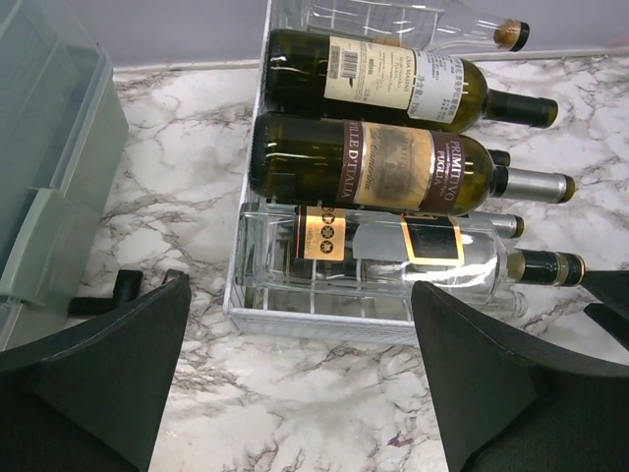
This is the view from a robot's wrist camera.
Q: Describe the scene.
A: Several glass bottles, some dark green and some clear, lie on their sides in a white rack on a marble-patterned surface. A pale green plastic container stands to the left, with a small black object beside it. Dark gripper fingers reach in from the bottom of the view.
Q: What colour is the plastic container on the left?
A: Pale grey-green
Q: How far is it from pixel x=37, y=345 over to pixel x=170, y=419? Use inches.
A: 13.5 in
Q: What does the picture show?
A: A white rack holding glass bottles on a marble-patterned surface, seen from above a dark gripper.
